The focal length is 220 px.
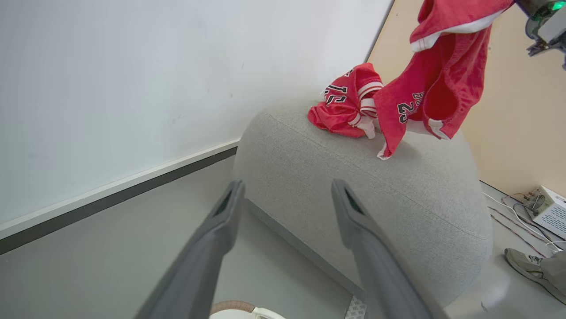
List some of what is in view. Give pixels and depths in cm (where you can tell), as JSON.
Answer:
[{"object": "jersey", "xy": [344, 106], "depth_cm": 42.8}, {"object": "garment", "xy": [441, 75], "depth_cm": 32.7}, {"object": "seat", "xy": [354, 185]}]

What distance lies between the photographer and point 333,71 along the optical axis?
1.230m

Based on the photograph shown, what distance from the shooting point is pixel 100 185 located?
0.495 m

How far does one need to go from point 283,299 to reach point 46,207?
1.797 feet

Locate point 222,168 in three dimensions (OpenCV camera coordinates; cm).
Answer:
(-22.5, -0.4, 79.6)

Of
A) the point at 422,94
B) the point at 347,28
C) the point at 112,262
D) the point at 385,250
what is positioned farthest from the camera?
the point at 347,28

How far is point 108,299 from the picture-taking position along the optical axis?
39.4cm

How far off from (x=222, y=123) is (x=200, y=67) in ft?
0.706

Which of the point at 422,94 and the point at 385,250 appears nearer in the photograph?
the point at 385,250

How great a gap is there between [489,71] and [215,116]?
1.592 meters

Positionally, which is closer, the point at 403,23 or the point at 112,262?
the point at 112,262

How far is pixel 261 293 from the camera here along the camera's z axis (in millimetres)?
491

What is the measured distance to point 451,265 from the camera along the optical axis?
0.354 meters

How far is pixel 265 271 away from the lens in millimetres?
537

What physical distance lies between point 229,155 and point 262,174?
0.379 meters

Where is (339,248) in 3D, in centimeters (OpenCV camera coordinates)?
(11.7, 16.7, 44.9)

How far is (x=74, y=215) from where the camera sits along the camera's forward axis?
1.554ft

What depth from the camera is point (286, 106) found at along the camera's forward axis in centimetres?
50.9
